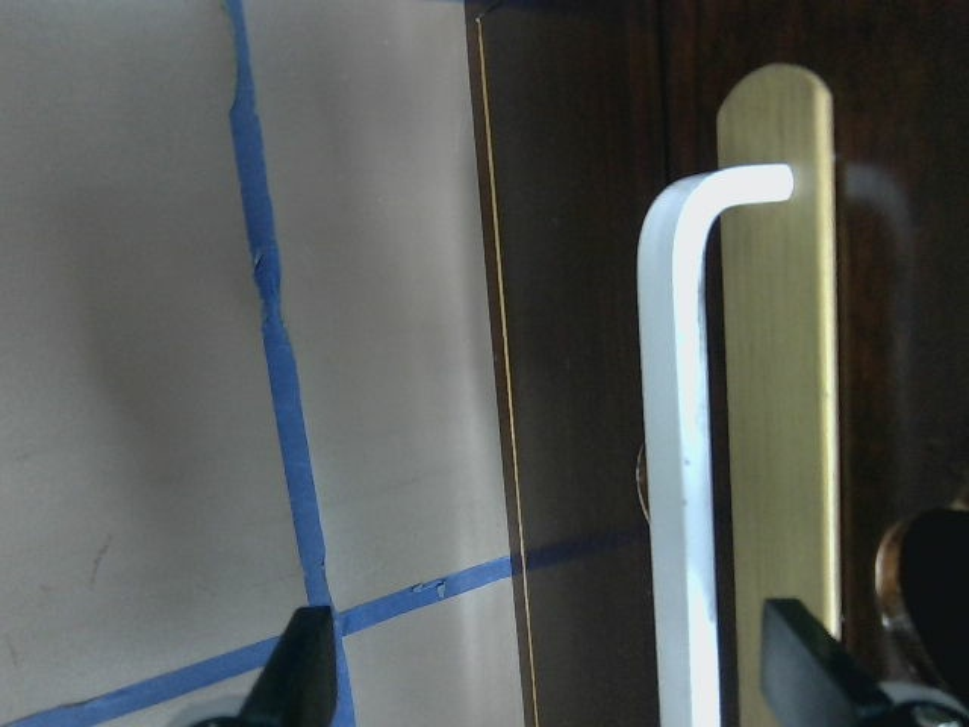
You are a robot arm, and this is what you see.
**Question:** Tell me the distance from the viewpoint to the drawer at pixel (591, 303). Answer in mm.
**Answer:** 227 mm

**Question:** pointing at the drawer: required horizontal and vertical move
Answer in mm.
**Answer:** 21 mm right / 70 mm up

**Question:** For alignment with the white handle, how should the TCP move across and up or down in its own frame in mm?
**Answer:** 28 mm right / 40 mm up

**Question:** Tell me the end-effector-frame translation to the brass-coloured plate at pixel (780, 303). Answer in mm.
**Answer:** 51 mm right / 72 mm up / 1 mm back

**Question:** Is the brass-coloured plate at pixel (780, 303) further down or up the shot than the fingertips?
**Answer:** up

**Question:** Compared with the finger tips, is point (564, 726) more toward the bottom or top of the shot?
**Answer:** bottom

